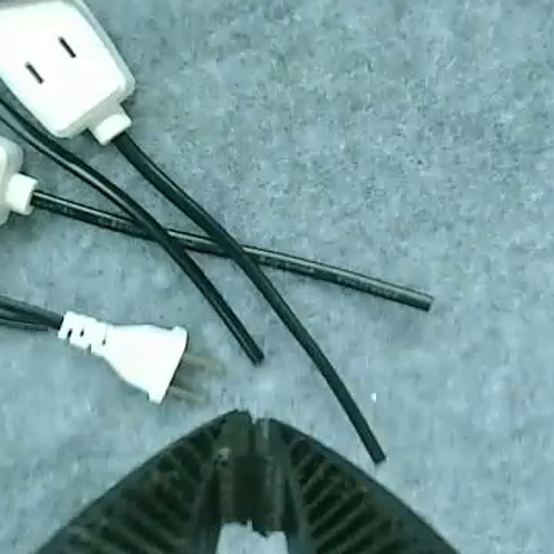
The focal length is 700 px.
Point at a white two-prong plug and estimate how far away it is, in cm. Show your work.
Pixel: (146, 353)
Endpoints: (119, 377), (155, 326)
Size in pixels = sqrt((155 - 119)^2 + (377 - 326)^2) = 62 px
Real size ≈ 2.0 cm
Depth = focal length * real size / size in pixels = 700 * 2.0 / 62 = 22.6 cm
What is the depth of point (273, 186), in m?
0.222
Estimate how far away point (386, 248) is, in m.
0.226
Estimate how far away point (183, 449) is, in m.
0.112
